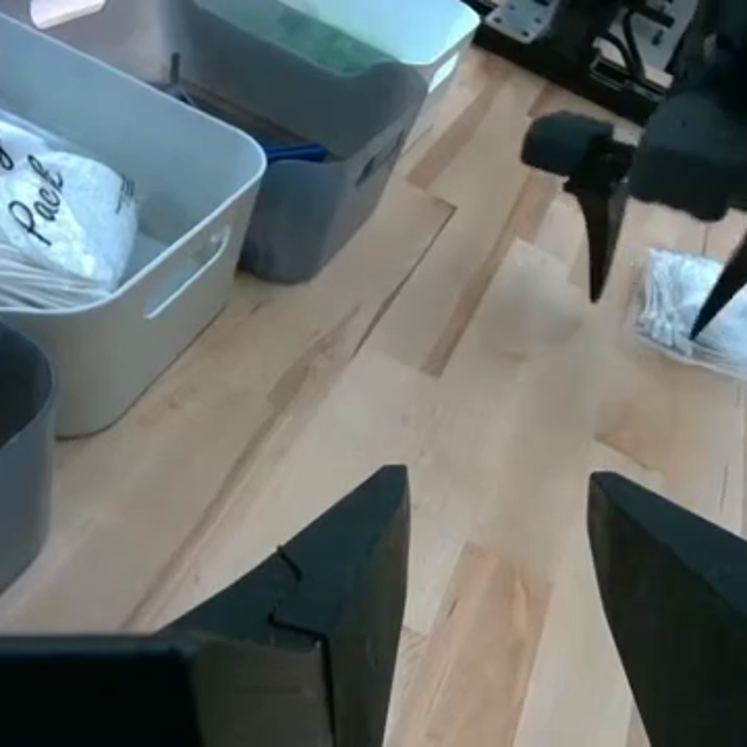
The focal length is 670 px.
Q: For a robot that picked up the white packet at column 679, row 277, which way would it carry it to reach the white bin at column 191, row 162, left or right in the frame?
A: left
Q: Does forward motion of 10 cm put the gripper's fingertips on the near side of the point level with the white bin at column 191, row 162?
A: Yes
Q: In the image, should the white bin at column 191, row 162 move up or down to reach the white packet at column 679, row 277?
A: down
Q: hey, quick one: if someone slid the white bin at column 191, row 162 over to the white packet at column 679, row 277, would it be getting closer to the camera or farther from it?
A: farther
